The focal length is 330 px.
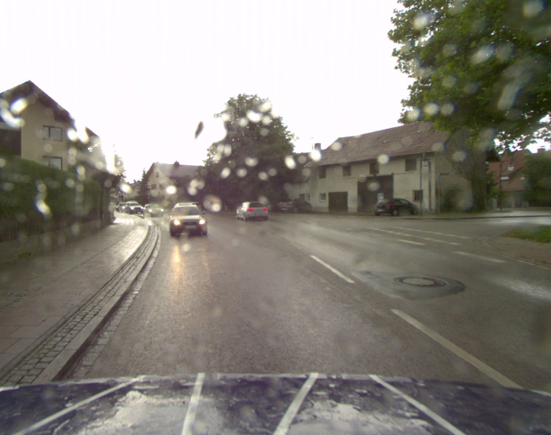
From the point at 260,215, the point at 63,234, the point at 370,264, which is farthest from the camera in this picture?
the point at 260,215

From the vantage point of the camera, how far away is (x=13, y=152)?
25.7 metres

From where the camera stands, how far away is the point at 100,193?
16.8m

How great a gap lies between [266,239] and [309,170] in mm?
29447

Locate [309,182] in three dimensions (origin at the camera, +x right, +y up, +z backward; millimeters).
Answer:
(3542, 4149, -41026)

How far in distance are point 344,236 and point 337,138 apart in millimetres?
31024

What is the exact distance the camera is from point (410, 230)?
1738cm

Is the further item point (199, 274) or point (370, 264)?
point (370, 264)

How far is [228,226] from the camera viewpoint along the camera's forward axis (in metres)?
21.4

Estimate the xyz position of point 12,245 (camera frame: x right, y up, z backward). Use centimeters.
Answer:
(-649, -73, -713)

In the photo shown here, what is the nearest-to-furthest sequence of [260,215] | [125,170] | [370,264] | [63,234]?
[370,264], [63,234], [125,170], [260,215]

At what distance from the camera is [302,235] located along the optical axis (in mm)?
15978

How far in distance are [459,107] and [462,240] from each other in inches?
195

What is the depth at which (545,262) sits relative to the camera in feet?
29.8

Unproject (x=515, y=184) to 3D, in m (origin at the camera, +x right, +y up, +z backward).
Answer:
(37.15, 5.43, -63.75)

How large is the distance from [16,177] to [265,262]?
6759mm

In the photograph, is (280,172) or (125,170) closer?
(125,170)

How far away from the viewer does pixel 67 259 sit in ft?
26.6

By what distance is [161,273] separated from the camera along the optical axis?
761cm

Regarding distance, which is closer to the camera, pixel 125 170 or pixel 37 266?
pixel 37 266

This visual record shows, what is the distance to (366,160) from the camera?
35708mm

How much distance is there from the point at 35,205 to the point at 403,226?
17186 millimetres

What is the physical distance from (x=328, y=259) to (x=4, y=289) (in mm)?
7552
